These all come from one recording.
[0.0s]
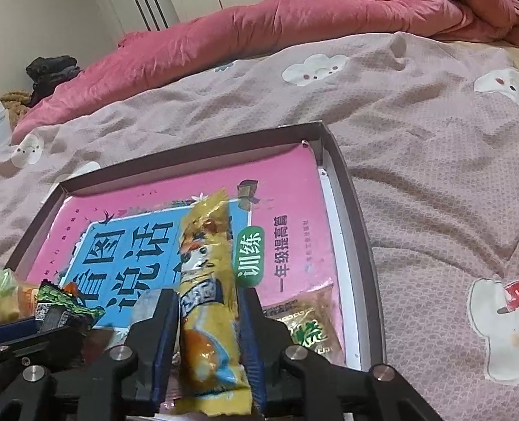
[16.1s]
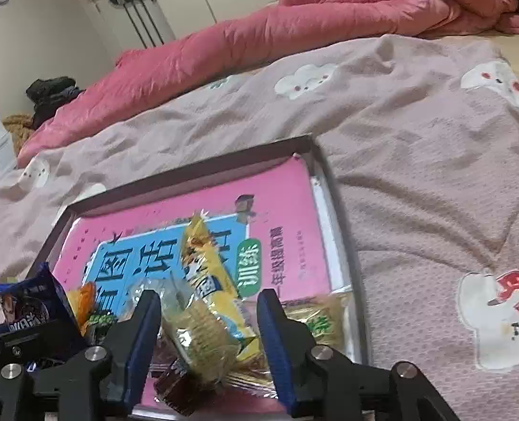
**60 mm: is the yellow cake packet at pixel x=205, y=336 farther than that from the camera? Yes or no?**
Yes.

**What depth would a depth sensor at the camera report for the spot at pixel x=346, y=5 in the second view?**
~549 mm.

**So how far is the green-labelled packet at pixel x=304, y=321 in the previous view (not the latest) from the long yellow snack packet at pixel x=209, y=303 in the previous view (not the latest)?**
~42 mm.

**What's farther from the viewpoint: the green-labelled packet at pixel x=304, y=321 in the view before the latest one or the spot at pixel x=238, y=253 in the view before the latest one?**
The spot at pixel x=238, y=253 in the view before the latest one.

